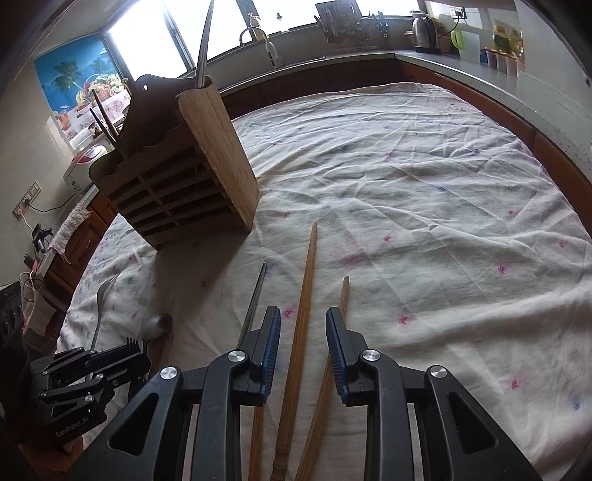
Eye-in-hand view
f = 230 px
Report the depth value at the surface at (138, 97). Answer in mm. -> about 147 mm
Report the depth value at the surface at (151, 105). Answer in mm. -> about 154 mm
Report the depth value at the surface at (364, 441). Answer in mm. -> about 86 mm
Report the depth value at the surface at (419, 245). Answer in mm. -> about 149 mm
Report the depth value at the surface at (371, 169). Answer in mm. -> about 217 mm
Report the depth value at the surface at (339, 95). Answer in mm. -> about 386 mm
